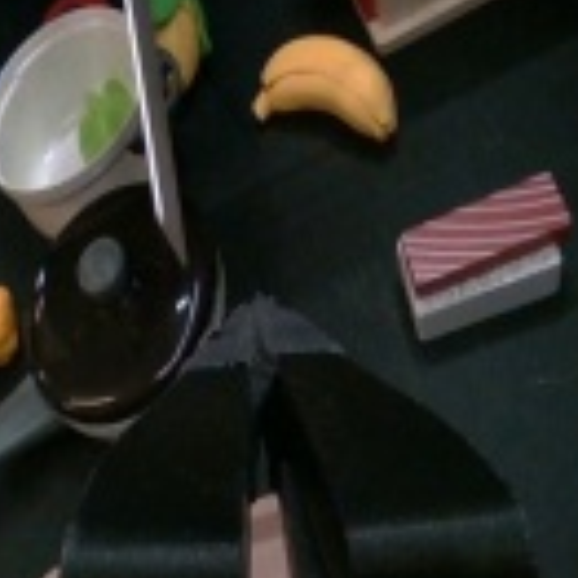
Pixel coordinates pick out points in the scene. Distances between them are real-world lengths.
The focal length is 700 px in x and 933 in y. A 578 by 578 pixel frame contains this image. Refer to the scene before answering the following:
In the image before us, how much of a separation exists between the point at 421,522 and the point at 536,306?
30.0cm

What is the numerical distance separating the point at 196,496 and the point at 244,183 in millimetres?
359

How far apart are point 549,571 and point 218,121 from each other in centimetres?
28.0

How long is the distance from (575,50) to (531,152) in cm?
6.2

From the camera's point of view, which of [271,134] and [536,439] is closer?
[536,439]

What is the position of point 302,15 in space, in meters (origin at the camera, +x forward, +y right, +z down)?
(0.482, 0.009, -0.143)

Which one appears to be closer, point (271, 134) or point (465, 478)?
point (465, 478)

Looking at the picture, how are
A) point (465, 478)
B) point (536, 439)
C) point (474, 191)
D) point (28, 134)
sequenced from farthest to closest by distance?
point (28, 134), point (474, 191), point (536, 439), point (465, 478)

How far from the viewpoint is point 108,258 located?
0.356 metres

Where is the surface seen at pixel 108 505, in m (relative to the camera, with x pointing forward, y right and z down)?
(0.078, -0.021, 0.019)

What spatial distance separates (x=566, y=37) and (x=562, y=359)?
0.529 ft

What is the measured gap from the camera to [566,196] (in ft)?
1.242

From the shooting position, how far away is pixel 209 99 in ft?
1.545

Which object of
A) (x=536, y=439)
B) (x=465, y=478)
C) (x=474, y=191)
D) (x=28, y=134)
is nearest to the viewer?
(x=465, y=478)

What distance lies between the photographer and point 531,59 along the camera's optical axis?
0.420m

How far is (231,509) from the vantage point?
7.9 cm

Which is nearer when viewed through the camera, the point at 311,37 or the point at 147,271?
the point at 147,271

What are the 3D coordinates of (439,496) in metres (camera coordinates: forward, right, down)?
(0.080, 0.017, 0.017)

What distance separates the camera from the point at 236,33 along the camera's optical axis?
1.612 feet

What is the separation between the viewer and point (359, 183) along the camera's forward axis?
41.3 centimetres

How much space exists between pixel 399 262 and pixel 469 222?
4.9 centimetres

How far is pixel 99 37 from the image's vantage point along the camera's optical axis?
45.2 cm

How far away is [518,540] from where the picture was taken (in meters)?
0.076
